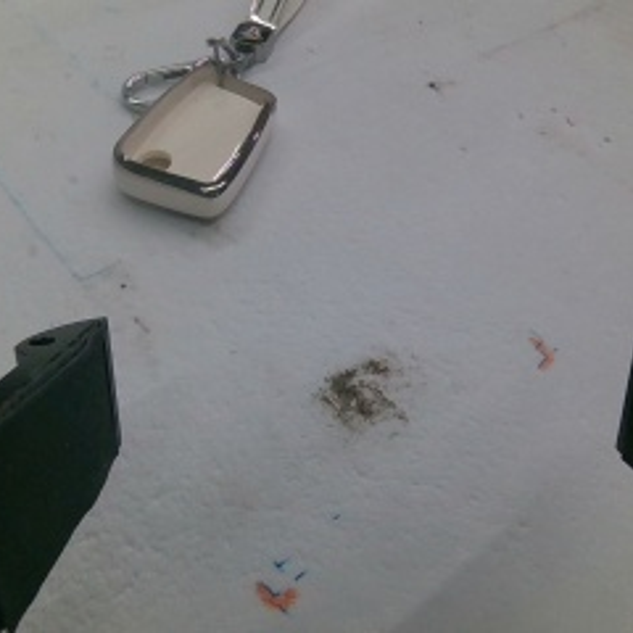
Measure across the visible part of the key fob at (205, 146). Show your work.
Real size ~ 4.2 cm
Edges: (143, 115), (251, 170)
Size in pixels = sqrt((251 - 143)**2 + (170 - 115)**2) = 121 px
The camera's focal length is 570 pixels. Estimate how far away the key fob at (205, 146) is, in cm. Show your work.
Depth = focal length * real size / size in pixels = 570 * 4.2 / 121 = 19.8 cm
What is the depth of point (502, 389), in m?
0.158
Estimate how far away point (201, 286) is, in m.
0.171
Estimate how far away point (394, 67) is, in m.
0.255
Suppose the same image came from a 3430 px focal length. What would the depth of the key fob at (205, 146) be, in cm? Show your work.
Depth = focal length * real size / size in pixels = 3430 * 4.2 / 121 = 119.1 cm
